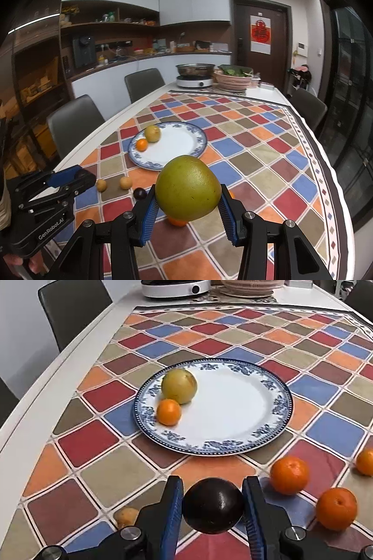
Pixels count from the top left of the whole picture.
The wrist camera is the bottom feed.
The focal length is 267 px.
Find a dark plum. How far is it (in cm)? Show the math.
Position in the image: (214, 506)
Opposite edges: (191, 527), (235, 484)
Apparent span = sqrt((235 - 191)^2 + (527 - 484)^2) = 62 px
Actual span ≈ 2.5 cm
Depth = focal length * actual span / apparent span = 267 * 2.5 / 62 = 10.8 cm
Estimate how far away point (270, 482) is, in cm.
26.6
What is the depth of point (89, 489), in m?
0.258
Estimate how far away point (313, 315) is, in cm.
70.3
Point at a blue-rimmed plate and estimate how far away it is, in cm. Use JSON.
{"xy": [237, 439], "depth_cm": 30.6}
